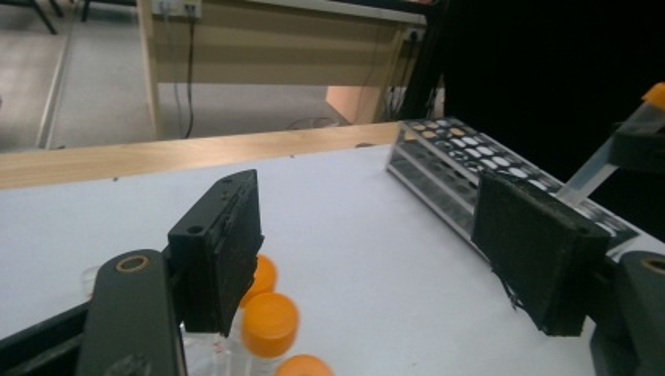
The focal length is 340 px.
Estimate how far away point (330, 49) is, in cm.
158.8
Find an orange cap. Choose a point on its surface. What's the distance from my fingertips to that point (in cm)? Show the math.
Where the fingertips would meet: pixel (362, 193), depth: about 11.2 cm
Orange cap: pixel (270, 310), depth: about 12.3 cm
Ahead = object depth - fingertip depth = 12.3 - 11.2 = 1.1 cm
Right of the fingertips: about -3.2 cm
Down from the fingertips: about 4.3 cm
Straight-line distance = sqrt(ahead^2 + right^2 + down^2) = sqrt(1.1^2 + (-3.2)^2 + 4.3^2) = 5.5 cm
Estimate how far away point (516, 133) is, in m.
1.220
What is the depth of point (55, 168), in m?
0.367
